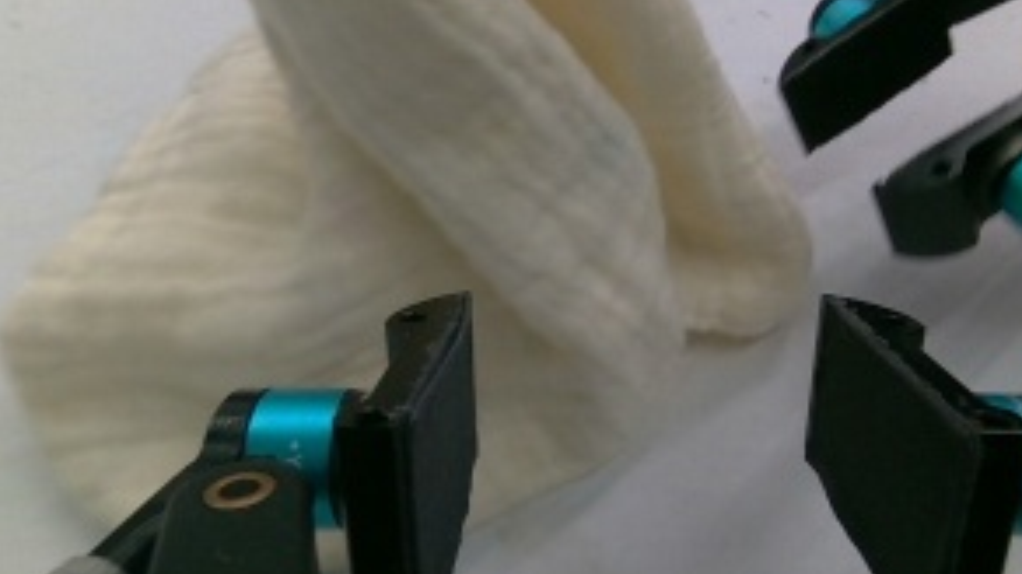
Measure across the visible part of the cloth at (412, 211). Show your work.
True size: about 14.7 cm
Endpoints: (92, 211), (796, 211)
Apparent size = 796 - 92 = 704 px
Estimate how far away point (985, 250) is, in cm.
21.4
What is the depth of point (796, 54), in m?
0.176
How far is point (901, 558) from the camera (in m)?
0.076
